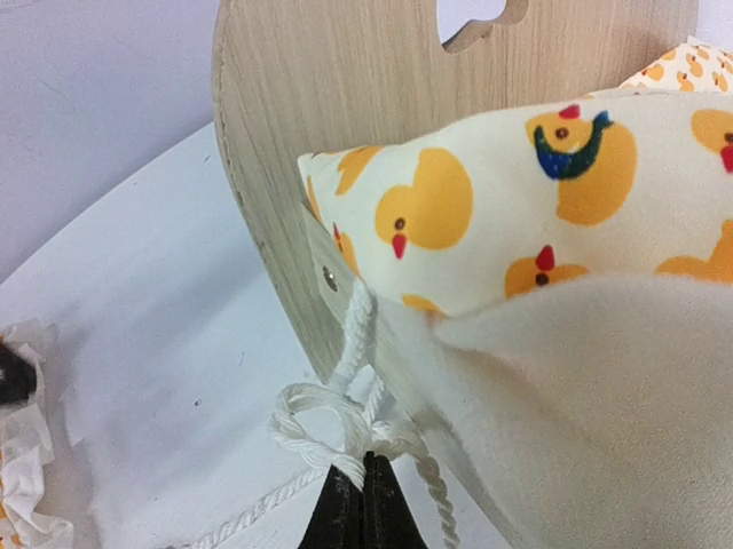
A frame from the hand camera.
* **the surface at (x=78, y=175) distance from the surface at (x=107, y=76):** 12.7cm
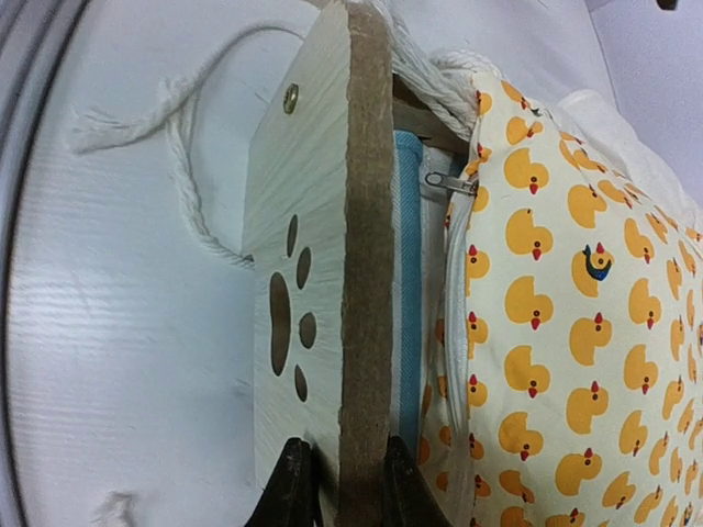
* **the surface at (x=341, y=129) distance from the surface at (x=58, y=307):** 18.9cm
